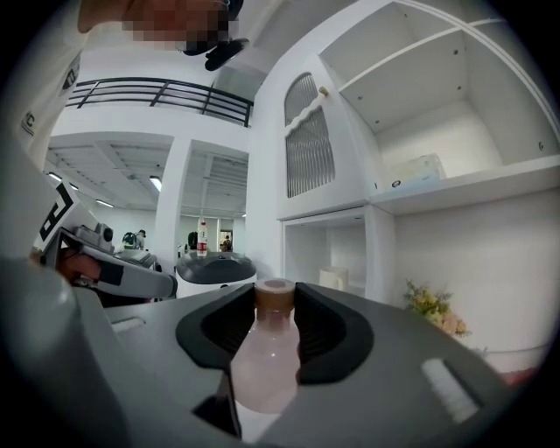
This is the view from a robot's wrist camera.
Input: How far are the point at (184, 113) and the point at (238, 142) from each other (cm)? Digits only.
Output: 84.6
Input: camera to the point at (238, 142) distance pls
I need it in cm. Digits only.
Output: 159.0
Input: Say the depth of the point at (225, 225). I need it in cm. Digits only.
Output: 541.5
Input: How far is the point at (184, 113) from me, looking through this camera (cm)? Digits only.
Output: 119.8
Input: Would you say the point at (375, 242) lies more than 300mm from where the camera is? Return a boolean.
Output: False
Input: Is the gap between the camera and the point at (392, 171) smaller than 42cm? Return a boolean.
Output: True
